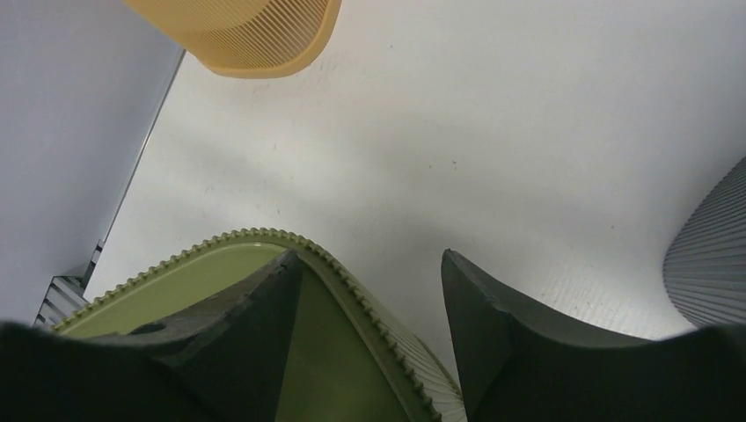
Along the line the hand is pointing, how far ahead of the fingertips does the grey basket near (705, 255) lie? 0.066 meters
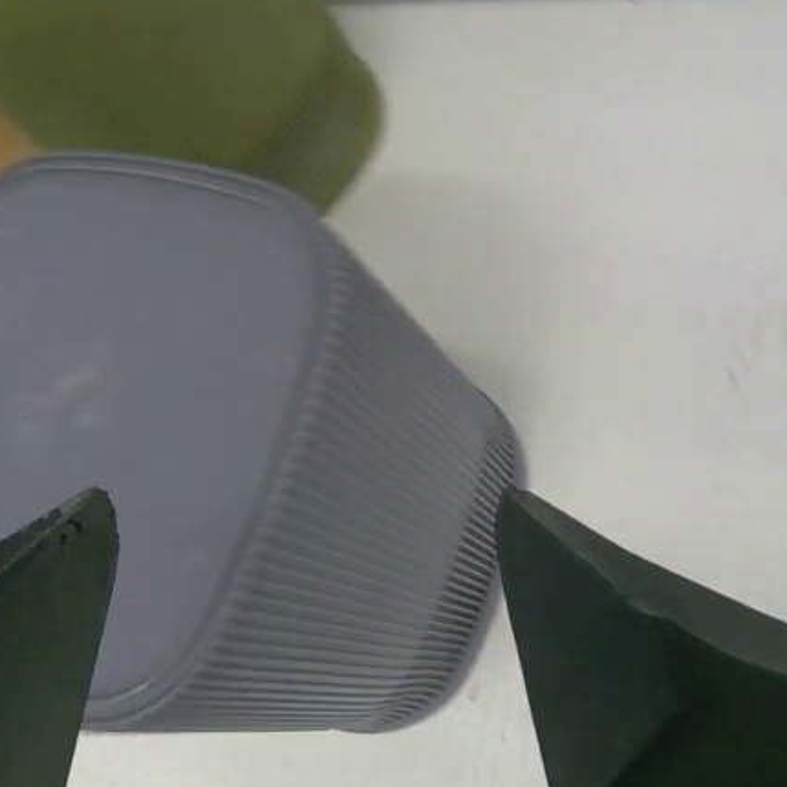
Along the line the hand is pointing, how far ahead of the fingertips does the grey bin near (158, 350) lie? 0.109 meters
